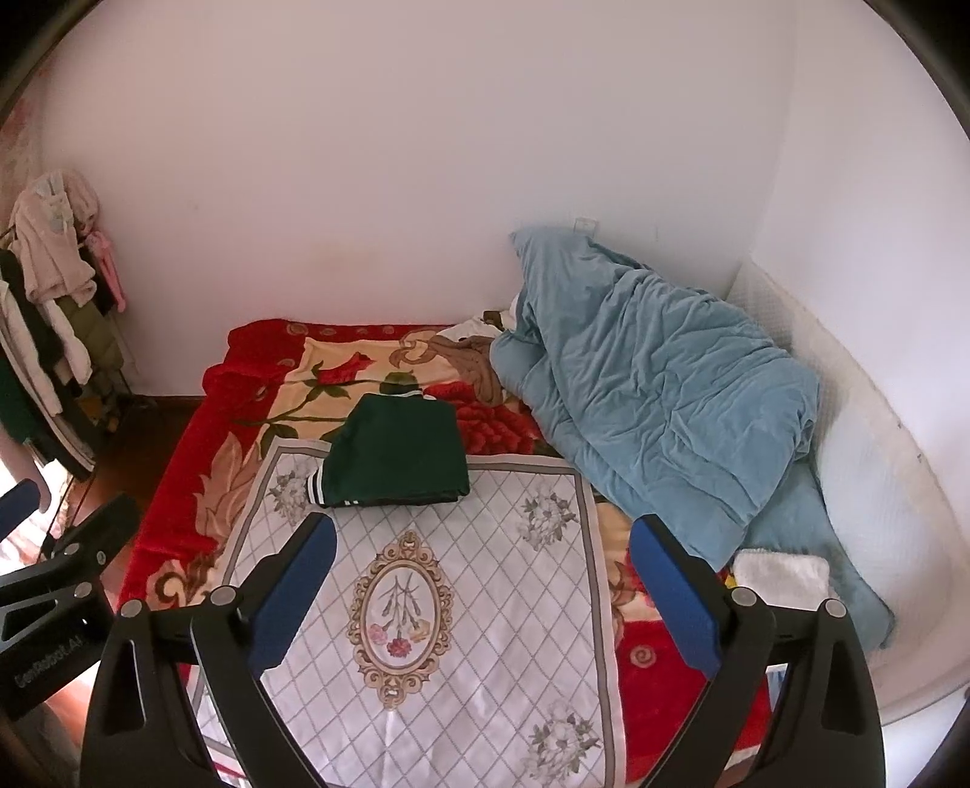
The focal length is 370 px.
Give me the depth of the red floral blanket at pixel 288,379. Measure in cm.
It's about 133.6 cm away.
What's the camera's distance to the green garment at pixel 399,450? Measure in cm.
About 98.7 cm from the camera.
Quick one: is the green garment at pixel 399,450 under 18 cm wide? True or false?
False.
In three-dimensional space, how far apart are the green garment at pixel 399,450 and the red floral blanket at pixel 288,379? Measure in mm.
Approximately 685 mm.
